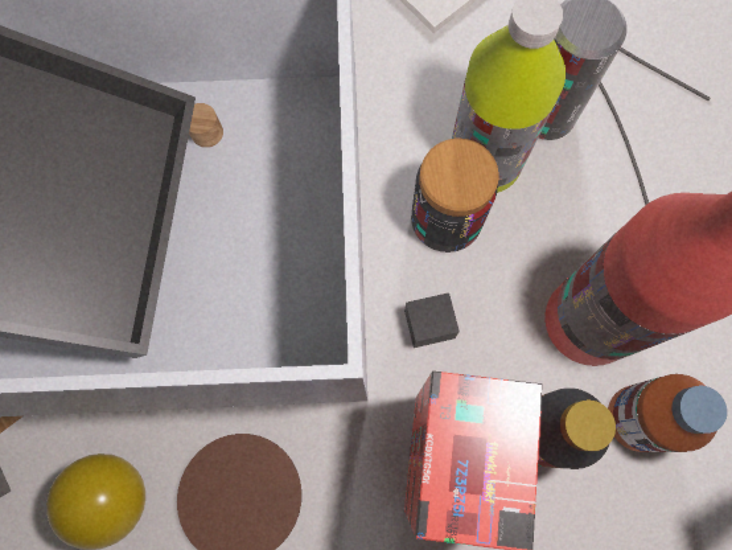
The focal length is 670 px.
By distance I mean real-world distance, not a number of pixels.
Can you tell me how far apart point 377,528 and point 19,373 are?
12.32 inches

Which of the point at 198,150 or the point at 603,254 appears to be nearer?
the point at 603,254

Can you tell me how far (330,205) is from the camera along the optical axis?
22.78 inches

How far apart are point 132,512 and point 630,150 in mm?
498

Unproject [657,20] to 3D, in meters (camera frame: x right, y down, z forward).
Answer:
(0.273, -0.238, 0.623)

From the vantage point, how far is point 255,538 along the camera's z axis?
1.669ft

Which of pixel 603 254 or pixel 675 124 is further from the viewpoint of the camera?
pixel 675 124

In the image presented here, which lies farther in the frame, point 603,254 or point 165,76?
point 165,76

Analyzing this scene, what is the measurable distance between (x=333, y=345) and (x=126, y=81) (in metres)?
0.262

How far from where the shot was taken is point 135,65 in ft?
1.918

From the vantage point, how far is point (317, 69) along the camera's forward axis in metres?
0.599

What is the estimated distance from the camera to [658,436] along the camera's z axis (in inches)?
17.73

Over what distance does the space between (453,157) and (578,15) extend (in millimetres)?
132

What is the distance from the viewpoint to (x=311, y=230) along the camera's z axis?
57.3 cm

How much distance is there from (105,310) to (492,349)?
1.002ft

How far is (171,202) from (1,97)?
14.2 centimetres

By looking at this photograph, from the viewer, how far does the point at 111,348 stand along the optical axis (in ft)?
1.571

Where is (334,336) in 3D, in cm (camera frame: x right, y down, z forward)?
(-2.5, 5.0, 54.9)

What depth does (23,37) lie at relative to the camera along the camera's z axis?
0.485 metres

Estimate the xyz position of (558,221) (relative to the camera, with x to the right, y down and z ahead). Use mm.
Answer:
(166, -46, 574)

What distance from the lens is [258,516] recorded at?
1.683 feet
